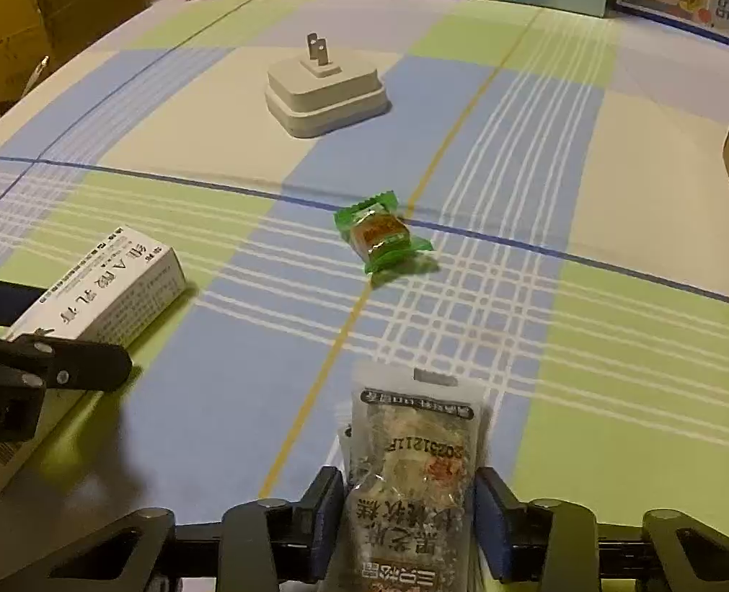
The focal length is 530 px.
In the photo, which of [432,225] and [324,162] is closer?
[432,225]

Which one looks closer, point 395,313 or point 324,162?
point 395,313

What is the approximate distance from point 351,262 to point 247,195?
0.254ft

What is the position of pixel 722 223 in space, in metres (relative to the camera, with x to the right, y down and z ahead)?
(0.183, -0.042, 0.234)

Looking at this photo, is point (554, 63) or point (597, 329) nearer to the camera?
point (597, 329)

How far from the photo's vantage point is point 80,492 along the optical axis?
0.172 meters

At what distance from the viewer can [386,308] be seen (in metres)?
0.216

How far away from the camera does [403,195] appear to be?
0.261 m

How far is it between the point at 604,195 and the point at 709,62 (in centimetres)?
25.4

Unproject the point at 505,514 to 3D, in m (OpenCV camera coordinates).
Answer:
(0.027, 0.043, 0.098)

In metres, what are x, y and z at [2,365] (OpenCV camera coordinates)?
(-0.104, 0.017, 0.129)

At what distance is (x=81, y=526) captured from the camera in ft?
0.533

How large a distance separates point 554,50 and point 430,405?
339 millimetres

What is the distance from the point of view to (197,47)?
425 millimetres

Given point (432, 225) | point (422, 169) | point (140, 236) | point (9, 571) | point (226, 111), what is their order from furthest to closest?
point (226, 111), point (422, 169), point (432, 225), point (140, 236), point (9, 571)

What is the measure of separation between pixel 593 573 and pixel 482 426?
0.103 m

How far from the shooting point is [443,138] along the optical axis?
0.292m

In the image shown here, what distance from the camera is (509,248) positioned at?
232mm

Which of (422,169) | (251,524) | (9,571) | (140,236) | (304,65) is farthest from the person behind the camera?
(304,65)

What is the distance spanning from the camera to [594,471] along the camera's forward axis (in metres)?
0.161

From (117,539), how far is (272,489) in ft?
0.310

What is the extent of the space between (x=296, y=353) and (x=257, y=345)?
0.017m

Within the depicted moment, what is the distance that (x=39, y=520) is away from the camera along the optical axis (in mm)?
164
